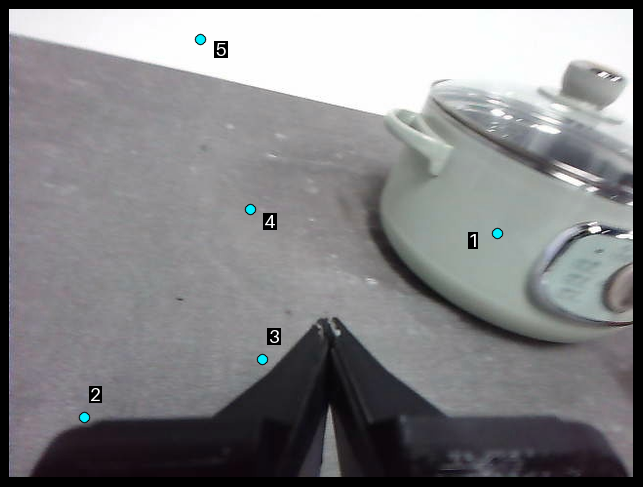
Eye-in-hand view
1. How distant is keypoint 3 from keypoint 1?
184 millimeters
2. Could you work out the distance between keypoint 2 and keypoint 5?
612 millimeters
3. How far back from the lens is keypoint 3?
276 millimeters
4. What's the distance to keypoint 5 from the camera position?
679 millimeters
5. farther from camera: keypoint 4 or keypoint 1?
Keypoint 4
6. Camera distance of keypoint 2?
219 millimeters
